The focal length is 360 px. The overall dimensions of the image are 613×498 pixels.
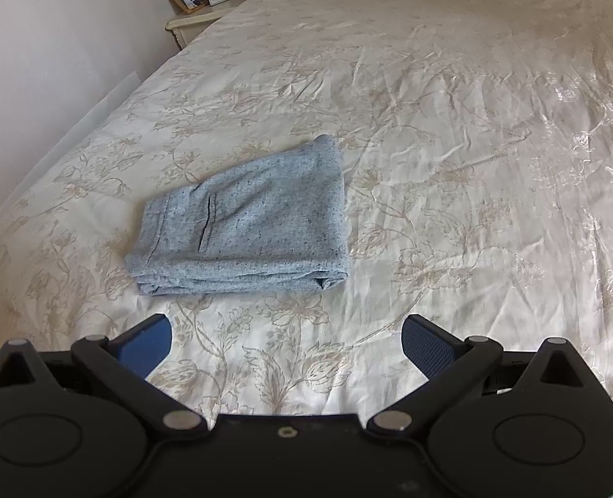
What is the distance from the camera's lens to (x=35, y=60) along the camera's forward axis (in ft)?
3.431

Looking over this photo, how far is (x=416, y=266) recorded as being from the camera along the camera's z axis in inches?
18.32

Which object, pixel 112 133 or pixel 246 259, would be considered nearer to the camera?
pixel 246 259

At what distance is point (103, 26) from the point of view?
1.266 m

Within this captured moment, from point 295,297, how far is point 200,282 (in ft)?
0.463

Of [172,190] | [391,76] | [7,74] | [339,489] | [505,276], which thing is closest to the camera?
[339,489]

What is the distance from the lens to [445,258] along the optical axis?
1.521 feet

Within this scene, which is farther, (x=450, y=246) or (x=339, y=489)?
(x=450, y=246)

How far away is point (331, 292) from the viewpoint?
46.6 centimetres

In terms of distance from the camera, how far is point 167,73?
963 millimetres

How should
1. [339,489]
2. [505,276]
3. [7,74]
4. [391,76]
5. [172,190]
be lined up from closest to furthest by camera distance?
[339,489]
[505,276]
[172,190]
[391,76]
[7,74]

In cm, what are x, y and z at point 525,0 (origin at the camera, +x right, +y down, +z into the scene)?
(82.4, -89.2, 88.4)

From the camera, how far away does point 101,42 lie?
129.4cm

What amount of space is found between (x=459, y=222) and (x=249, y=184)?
1.108 feet

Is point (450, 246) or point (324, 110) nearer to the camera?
point (450, 246)

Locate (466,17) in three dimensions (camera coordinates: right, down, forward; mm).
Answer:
(531, -737, 889)

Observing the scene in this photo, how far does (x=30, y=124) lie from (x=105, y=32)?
0.582 metres

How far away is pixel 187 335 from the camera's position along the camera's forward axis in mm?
461

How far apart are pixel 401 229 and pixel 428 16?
0.868 m

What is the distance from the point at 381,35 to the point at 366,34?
1.70 inches

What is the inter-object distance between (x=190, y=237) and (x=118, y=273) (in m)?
0.149

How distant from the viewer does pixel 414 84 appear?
0.719 m

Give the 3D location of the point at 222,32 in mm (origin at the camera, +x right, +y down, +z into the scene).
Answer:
(-292, -778, 1090)
